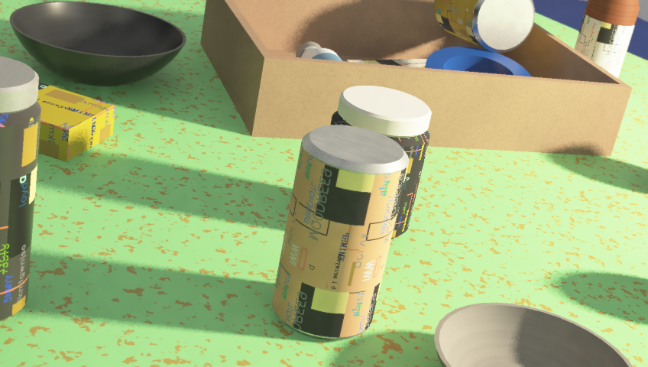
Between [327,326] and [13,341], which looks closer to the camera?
[13,341]

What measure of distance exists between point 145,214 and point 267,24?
0.452 meters

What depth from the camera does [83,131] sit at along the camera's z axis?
32.37 inches

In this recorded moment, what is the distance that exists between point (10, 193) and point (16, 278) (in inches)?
2.27

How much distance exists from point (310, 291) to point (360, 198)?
0.070 meters

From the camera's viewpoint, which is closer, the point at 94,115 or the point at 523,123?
the point at 94,115

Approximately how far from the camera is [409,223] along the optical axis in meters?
0.799

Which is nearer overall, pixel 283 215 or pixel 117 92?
pixel 283 215

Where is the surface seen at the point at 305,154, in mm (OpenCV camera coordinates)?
(-11, -17, 610)

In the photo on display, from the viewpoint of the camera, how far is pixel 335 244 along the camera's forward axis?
0.612m

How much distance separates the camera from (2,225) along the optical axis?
0.565 metres

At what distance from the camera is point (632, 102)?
1.244 m

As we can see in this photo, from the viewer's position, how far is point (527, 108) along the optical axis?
0.999m

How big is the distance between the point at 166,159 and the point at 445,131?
0.282 m

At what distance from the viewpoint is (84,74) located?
0.938m

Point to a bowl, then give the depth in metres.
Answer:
(97,38), 1.052 metres

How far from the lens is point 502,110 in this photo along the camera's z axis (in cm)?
99.1

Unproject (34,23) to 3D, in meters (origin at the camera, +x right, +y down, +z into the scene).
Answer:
(-0.285, -0.157, 1.011)

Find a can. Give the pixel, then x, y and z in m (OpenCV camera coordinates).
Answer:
(338, 231), at (0.009, 0.028, 0.609)
